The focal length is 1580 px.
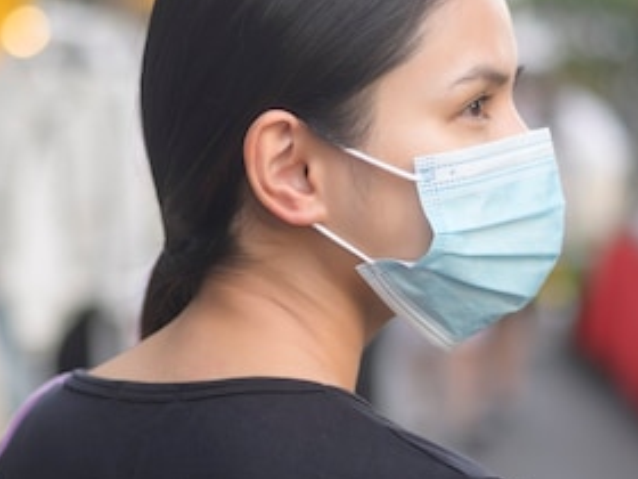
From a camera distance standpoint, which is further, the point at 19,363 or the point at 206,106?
the point at 19,363

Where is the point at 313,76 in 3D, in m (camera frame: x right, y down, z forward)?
(0.00, -0.13, 1.28)

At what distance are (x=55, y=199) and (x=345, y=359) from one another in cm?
385

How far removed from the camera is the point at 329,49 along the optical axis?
50.1 inches

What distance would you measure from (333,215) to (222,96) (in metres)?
0.14

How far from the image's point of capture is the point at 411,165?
1.33 meters

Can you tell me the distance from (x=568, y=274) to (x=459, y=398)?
8008 millimetres

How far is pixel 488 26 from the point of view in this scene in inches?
52.6

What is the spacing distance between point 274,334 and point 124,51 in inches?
172

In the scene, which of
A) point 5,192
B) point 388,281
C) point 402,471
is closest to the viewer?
point 402,471

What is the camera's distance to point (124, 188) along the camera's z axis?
16.8 ft

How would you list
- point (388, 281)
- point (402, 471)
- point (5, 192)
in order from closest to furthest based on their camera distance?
1. point (402, 471)
2. point (388, 281)
3. point (5, 192)

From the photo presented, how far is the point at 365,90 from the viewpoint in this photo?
1.30 metres

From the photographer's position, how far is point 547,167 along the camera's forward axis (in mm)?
1520

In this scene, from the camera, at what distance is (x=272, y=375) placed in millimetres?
1299

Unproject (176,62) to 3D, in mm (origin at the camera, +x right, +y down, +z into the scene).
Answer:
(-122, -151, 1356)

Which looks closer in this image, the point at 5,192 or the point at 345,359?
the point at 345,359

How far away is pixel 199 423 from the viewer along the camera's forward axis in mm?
1266

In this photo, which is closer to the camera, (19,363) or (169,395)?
(169,395)

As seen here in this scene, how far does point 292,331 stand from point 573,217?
12.3m

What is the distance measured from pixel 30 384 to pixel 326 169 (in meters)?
4.25

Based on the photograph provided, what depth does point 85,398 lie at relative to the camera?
140cm

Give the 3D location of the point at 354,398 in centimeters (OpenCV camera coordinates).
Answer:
(3, 13, 127)
